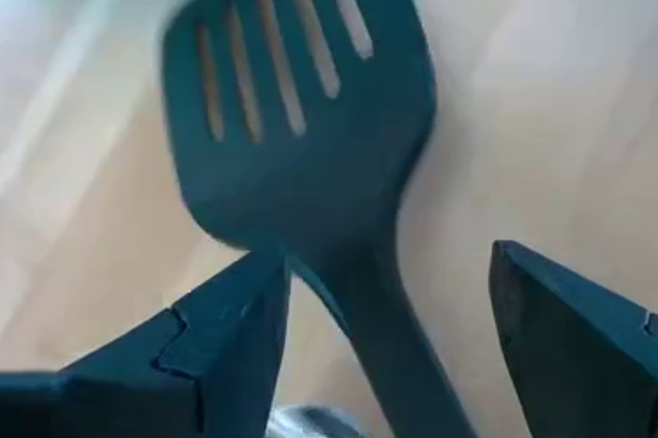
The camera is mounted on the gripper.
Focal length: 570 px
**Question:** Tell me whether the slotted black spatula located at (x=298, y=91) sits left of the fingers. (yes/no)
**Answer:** Yes

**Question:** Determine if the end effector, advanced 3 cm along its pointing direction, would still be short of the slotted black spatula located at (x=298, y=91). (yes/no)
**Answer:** Yes

